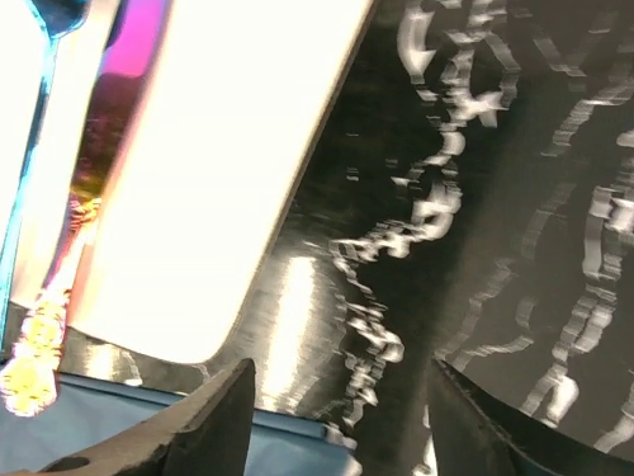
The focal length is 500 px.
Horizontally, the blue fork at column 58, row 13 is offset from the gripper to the left.
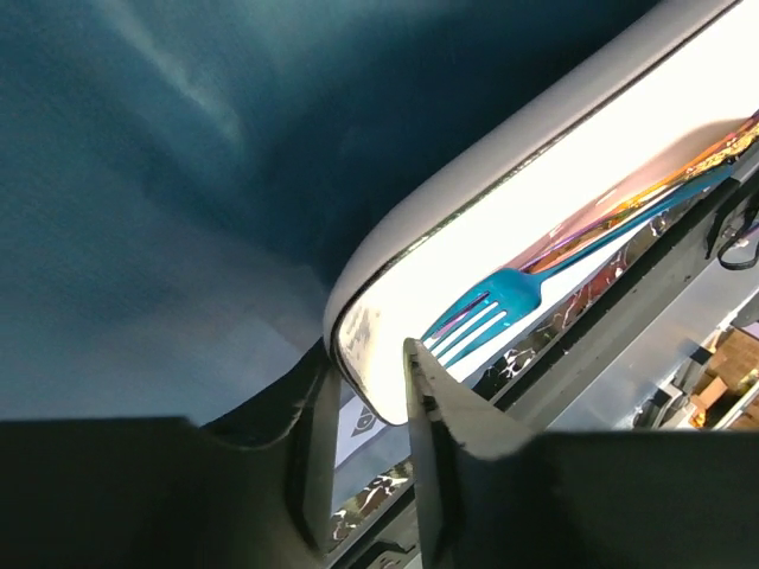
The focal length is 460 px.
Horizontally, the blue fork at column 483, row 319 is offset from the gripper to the right.
